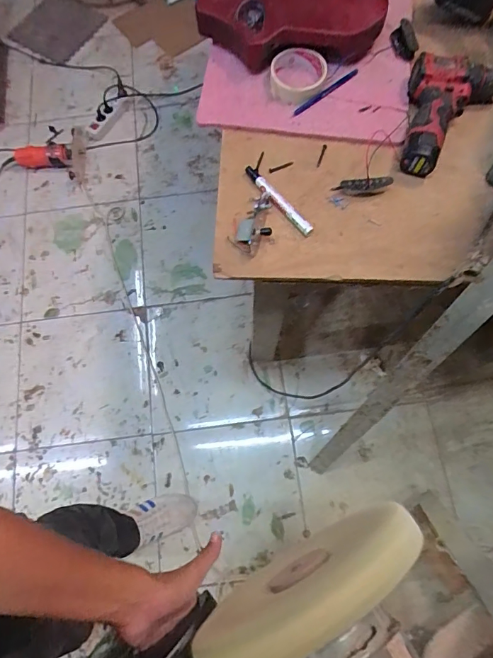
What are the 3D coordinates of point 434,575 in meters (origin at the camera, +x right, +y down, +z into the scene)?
(0.458, 0.601, 1.055)

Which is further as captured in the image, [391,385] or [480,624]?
[391,385]

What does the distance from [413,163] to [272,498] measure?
0.91 meters

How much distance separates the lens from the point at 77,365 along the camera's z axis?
4.255 feet

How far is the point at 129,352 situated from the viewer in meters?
1.30

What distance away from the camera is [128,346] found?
1306 millimetres

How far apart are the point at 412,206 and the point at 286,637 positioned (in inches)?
21.76

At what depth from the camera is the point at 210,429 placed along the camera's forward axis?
1.24 metres

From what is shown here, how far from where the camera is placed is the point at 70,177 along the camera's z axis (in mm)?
1472

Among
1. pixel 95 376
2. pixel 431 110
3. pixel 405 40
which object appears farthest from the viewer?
pixel 95 376

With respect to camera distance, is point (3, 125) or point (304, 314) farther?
point (3, 125)

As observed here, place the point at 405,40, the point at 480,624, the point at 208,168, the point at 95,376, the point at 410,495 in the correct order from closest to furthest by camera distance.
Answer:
the point at 480,624 < the point at 405,40 < the point at 410,495 < the point at 95,376 < the point at 208,168

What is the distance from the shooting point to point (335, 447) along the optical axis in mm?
987

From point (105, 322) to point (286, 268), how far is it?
2.881ft

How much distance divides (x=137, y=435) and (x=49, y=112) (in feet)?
3.93

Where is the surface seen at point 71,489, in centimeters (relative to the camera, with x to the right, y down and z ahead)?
(-48.6, 44.6, 118.2)

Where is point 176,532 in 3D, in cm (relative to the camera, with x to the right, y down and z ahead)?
(-18.4, 53.5, 112.7)

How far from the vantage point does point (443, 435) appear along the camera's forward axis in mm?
1195

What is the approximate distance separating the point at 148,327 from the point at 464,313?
0.97 meters

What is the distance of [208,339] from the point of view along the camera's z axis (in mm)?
1314

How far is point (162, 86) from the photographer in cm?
164.1

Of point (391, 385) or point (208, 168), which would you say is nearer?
point (391, 385)

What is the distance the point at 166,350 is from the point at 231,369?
0.21m
